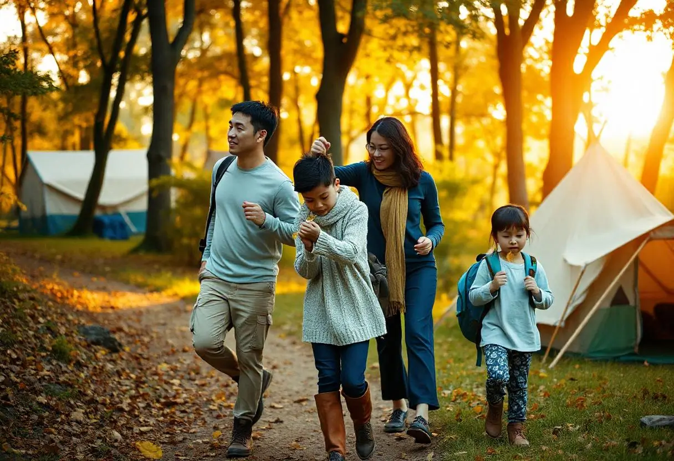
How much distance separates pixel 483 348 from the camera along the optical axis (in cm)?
499

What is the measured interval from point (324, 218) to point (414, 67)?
23.5 metres

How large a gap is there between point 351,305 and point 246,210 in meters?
0.89

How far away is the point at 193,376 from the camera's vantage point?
7.87 meters

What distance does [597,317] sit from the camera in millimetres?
8445

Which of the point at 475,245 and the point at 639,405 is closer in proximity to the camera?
the point at 639,405

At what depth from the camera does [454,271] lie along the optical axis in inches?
572

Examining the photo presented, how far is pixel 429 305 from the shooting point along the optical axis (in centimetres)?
521

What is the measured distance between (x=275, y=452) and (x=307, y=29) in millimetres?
21183

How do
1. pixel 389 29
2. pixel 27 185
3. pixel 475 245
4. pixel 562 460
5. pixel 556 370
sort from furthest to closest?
pixel 27 185 > pixel 389 29 > pixel 475 245 > pixel 556 370 > pixel 562 460

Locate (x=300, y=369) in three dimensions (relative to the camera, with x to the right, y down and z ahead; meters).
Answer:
(-0.44, 1.66, 8.74)

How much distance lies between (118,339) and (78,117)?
20.7 m

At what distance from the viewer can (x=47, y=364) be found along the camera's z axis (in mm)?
6125

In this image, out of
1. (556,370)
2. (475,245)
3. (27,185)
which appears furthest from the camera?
(27,185)

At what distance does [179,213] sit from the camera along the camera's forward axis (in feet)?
52.2

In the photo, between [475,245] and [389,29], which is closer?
[475,245]

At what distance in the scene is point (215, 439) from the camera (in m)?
5.68

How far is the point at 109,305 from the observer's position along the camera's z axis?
442 inches

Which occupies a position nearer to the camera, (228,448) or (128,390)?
(228,448)

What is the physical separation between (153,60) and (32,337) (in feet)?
39.0

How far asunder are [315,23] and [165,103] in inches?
340

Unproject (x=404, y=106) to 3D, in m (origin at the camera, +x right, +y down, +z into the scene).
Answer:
(2.76, -5.11, 30.09)

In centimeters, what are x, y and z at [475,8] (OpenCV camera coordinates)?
(210, -336, 1111)
